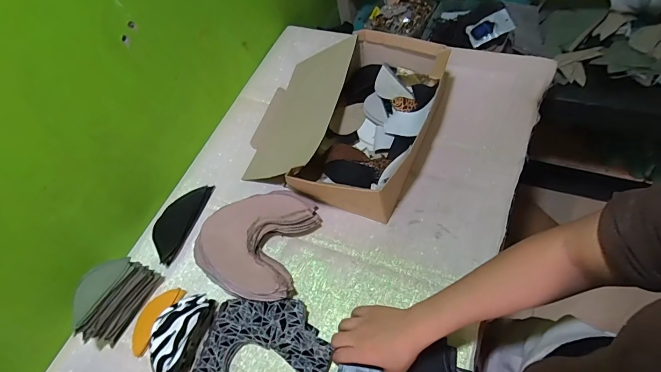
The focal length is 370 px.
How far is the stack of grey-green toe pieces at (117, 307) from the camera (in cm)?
60.0
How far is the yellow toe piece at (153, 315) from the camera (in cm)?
61.4
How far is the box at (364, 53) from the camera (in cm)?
71.0
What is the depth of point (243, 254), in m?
0.613
